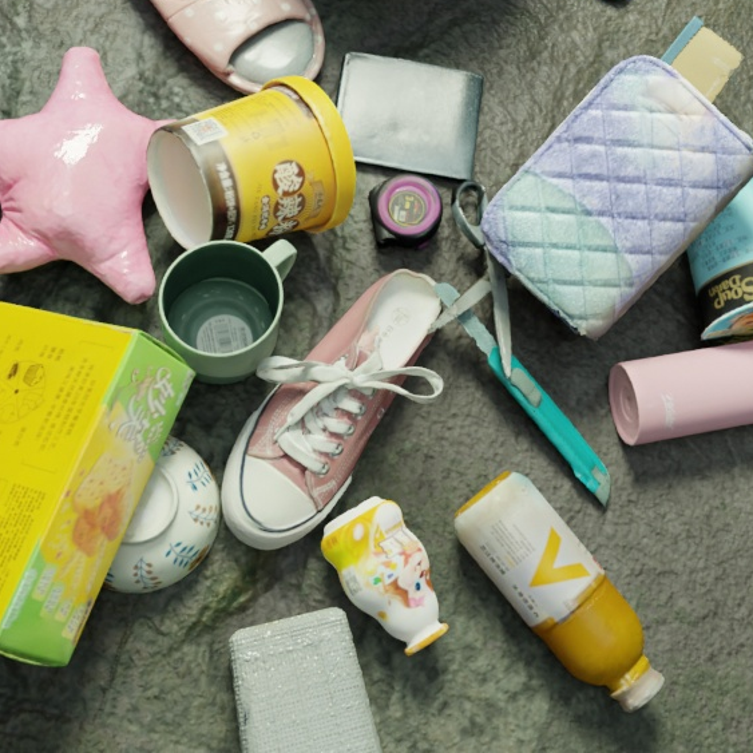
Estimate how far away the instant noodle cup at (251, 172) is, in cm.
89.5
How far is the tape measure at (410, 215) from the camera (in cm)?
97.1
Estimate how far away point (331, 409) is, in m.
0.847
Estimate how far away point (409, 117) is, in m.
0.997
